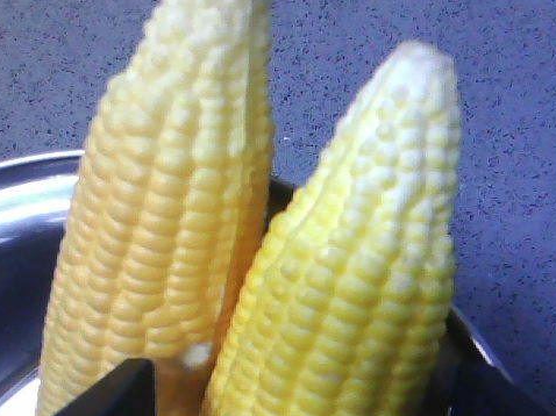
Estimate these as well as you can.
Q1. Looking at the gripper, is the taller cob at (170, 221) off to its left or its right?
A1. To grasp the taller cob at (170, 221), the jaws have to slide left.

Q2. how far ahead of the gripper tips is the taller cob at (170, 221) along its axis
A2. Looking down the gripper's axis, the fingertips are behind the taller cob at (170, 221) by 5 millimetres.

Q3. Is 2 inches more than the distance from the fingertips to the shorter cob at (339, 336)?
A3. Yes.

